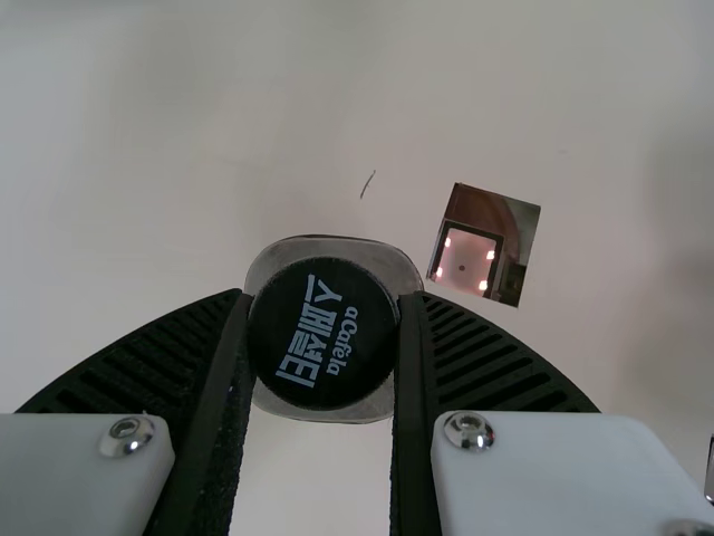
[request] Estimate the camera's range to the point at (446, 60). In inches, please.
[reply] 12.5
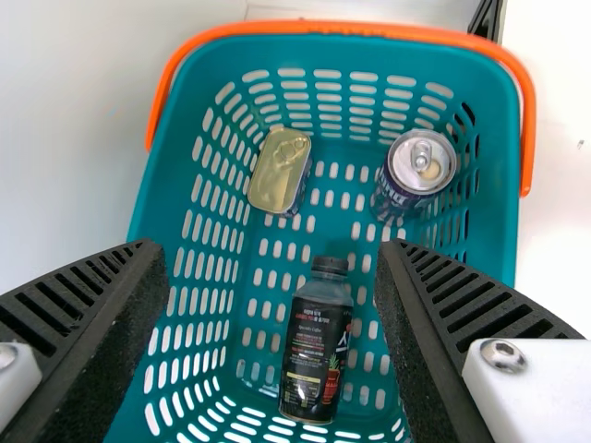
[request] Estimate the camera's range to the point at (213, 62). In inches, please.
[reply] 12.0
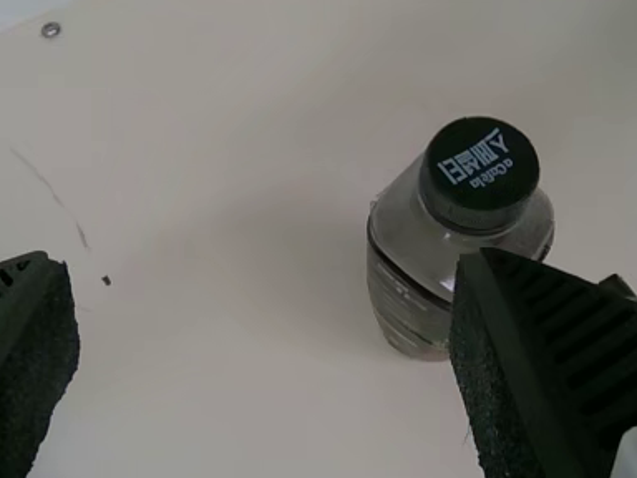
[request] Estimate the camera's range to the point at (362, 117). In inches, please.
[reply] 16.7
